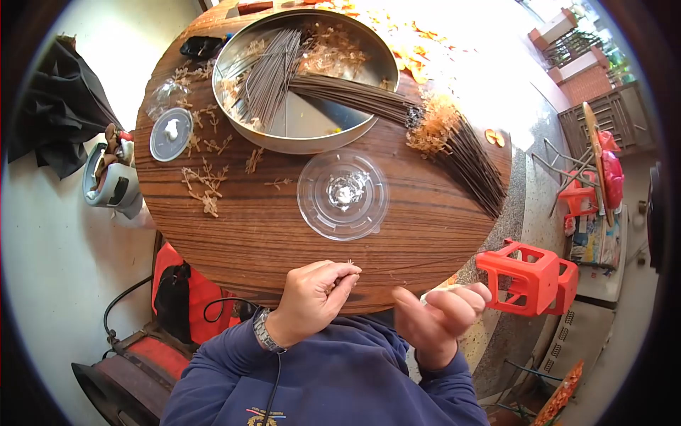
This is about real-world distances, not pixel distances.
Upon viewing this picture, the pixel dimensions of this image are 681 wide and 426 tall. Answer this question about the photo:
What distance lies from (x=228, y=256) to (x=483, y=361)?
1861 millimetres

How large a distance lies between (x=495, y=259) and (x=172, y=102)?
1.47 metres

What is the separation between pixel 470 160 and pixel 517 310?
41.99 inches

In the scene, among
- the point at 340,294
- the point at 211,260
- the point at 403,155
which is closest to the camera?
the point at 340,294

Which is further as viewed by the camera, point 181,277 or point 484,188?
point 181,277

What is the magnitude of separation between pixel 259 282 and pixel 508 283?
63.26 inches

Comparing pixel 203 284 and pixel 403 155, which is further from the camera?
pixel 203 284

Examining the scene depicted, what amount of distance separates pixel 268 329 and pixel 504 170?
563mm

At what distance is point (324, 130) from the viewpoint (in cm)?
32.3

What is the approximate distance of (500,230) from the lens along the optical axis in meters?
1.12

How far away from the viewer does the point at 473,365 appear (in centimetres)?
109.0

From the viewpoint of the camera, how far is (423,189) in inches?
13.74

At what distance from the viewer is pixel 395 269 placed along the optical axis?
34.1 cm

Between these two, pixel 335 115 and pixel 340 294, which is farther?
pixel 335 115

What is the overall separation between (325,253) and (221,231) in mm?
166

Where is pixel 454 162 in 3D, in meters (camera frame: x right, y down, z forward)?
(0.219, -0.102, 0.342)

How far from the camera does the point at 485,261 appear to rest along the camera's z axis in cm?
100.8

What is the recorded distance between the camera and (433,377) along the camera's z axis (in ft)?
1.01

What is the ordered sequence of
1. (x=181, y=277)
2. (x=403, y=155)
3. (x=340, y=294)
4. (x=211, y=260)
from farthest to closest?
1. (x=181, y=277)
2. (x=403, y=155)
3. (x=211, y=260)
4. (x=340, y=294)

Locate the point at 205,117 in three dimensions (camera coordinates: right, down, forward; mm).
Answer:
(-220, -173, 296)

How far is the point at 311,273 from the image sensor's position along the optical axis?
259mm

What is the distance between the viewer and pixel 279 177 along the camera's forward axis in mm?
314

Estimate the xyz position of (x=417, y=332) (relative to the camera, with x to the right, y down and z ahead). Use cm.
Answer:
(7.8, 10.6, 17.1)
